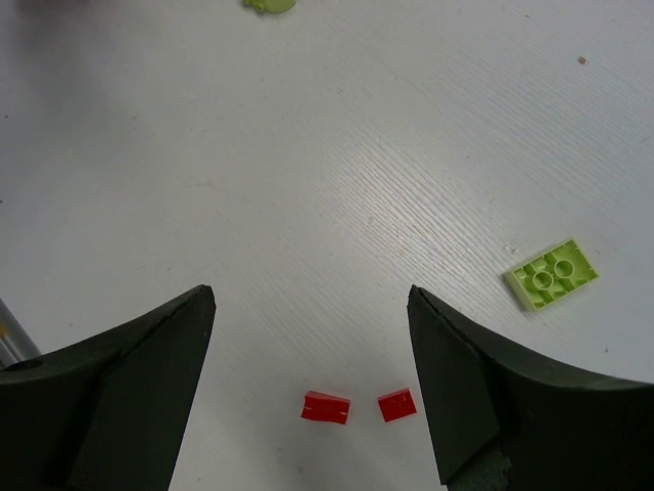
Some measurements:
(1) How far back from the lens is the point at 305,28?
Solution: 34.7 cm.
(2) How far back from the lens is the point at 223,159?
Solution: 34.3 cm.
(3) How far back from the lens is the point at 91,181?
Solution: 36.1 cm.
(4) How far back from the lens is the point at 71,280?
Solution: 35.1 cm.
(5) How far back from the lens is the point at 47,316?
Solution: 35.1 cm.
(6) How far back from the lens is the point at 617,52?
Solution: 30.1 cm.
